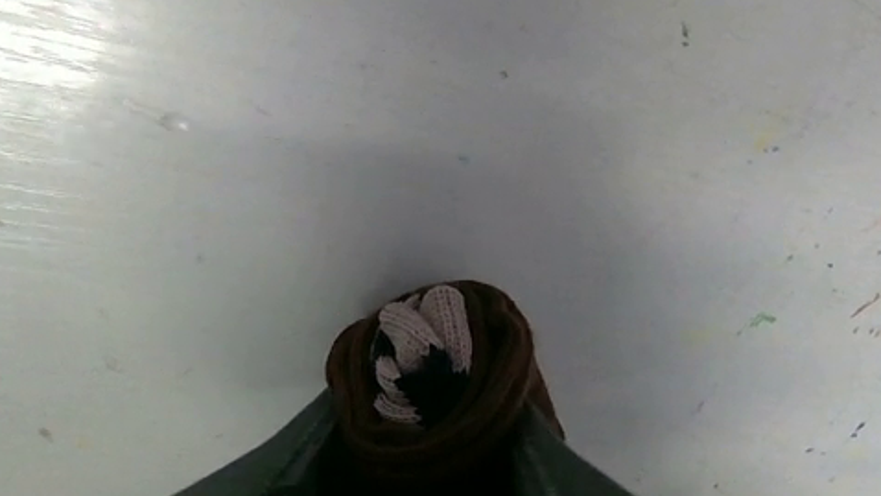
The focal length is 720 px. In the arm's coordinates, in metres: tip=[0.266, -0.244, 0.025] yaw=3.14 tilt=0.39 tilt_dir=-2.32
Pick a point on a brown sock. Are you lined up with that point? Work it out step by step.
Brown sock: at (428, 472)
Going straight down, the gripper lands at: (427, 405)
Offset right in the image ≈ -0.005 m
Offset up in the image ≈ 0.009 m (measured in the arm's xy plane; from this camera angle, the point appears below the landing spot)
Image right, in the arm's axes = (cos(yaw), sin(yaw)) = (cos(3.14), sin(3.14)) = (-1.000, 0.002)
Image up, in the arm's axes = (-sin(yaw), cos(yaw)) = (-0.002, -1.000)
Move = offset right * image right + offset up * image up = -0.005 * (-1.000, 0.002) + 0.009 * (-0.002, -1.000) = (0.005, -0.009) m
Target = tip + move = (0.266, -0.244) + (0.005, -0.009) = (0.271, -0.253) m
Distance to move = sqrt(0.005^2 + (-0.009)^2) = 0.010 m
Lined up (within 0.02 m)? 0.010 < 0.02, so yes
